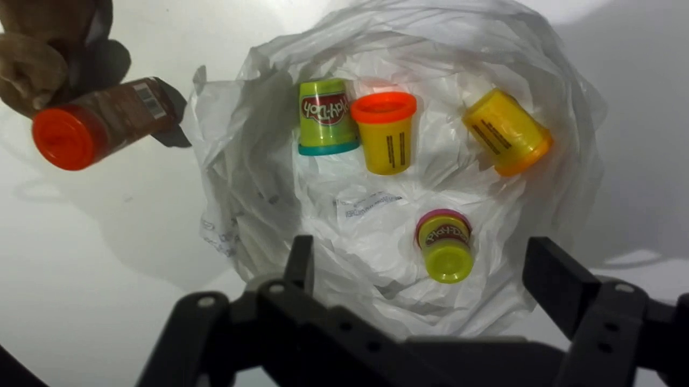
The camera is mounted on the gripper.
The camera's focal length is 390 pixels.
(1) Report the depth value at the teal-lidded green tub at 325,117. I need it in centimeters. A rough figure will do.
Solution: It's roughly 30 cm from the lens.
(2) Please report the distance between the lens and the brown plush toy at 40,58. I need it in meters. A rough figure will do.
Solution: Looks like 0.28 m.
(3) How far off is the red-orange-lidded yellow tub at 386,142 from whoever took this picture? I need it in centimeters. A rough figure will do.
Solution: It's roughly 30 cm from the lens.
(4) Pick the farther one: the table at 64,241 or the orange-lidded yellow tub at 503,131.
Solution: My answer is the table.
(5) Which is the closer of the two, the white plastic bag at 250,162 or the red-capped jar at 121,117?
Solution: Should be the red-capped jar.
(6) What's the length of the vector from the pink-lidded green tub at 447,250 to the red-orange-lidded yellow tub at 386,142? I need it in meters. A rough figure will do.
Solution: Roughly 0.10 m in a straight line.
